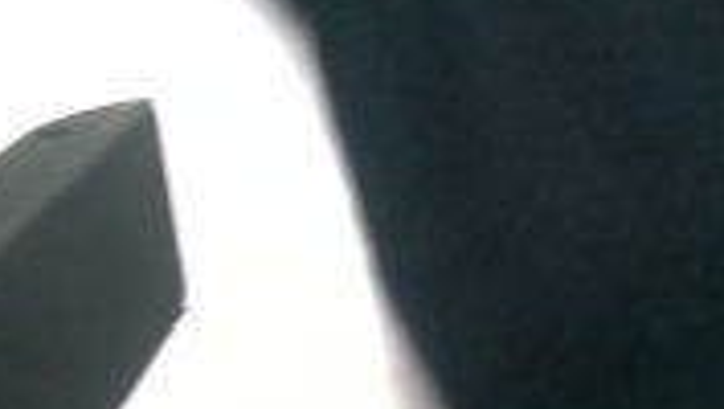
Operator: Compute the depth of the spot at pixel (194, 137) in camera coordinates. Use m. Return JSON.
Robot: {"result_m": 0.165}
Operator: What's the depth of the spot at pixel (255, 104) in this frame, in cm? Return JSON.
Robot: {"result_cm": 17.0}
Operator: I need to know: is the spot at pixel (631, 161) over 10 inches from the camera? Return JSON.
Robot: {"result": false}
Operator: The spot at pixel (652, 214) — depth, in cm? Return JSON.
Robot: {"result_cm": 15.1}
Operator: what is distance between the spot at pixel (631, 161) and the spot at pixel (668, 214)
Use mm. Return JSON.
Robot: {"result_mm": 13}
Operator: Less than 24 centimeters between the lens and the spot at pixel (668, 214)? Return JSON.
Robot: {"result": true}
